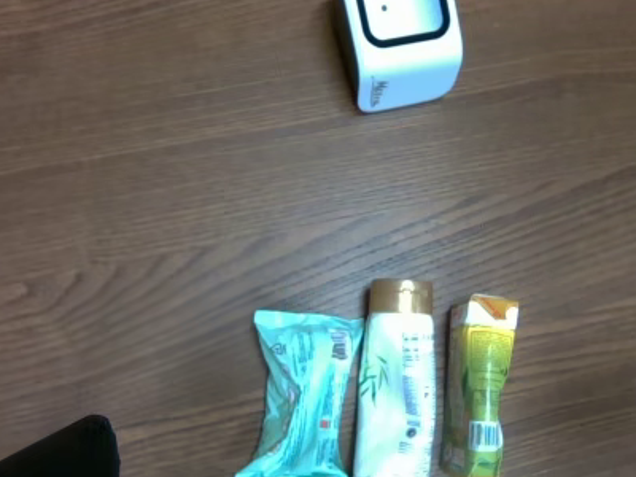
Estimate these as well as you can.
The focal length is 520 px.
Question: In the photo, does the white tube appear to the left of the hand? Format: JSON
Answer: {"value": false}

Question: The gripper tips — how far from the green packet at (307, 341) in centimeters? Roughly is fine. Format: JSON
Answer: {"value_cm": 30}

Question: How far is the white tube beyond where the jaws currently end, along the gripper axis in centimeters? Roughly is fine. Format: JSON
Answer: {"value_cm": 21}

